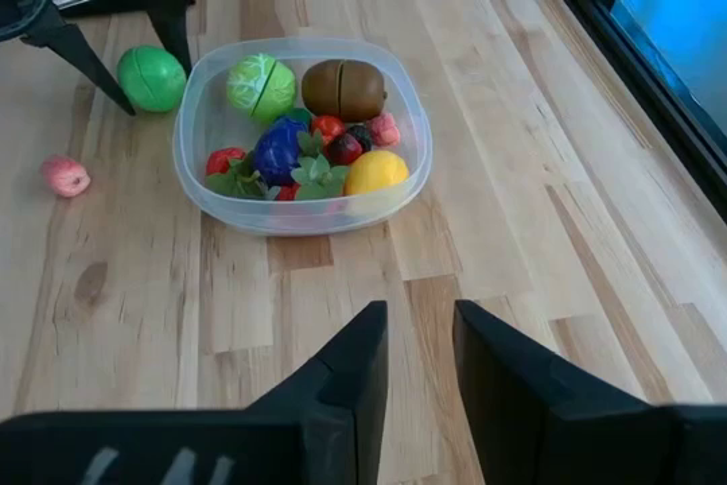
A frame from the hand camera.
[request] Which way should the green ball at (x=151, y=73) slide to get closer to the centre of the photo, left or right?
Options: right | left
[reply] right
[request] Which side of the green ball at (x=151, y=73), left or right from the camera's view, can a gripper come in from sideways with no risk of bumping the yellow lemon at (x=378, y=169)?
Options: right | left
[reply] left
